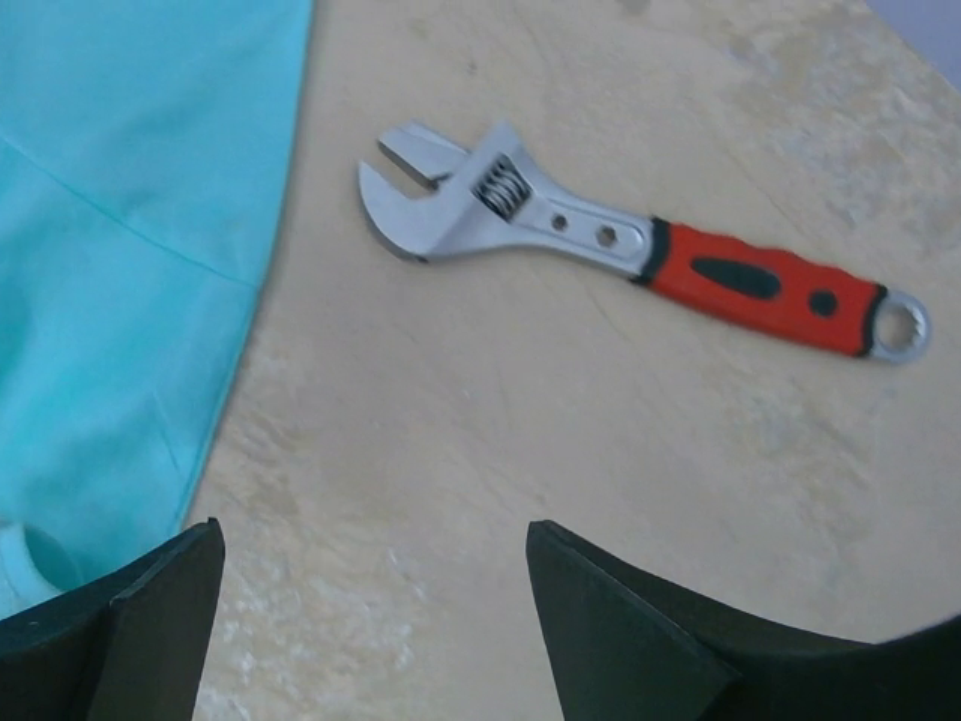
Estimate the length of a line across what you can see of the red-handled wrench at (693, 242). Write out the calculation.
Real size ≈ 23.0 cm
Endpoints: (359, 168), (884, 285)
Size in pixels = √((884 - 359)² + (285 - 168)²) = 538 px
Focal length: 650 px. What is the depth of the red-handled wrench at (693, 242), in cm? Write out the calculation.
Depth = focal length · real size / size in pixels = 650 · 23.0 / 538 = 27.8 cm
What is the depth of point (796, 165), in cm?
28.8
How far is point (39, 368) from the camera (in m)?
0.253
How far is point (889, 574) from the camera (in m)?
0.293
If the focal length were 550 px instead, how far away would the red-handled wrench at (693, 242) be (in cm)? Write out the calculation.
Depth = focal length · real size / size in pixels = 550 · 23.0 / 538 = 23.5 cm
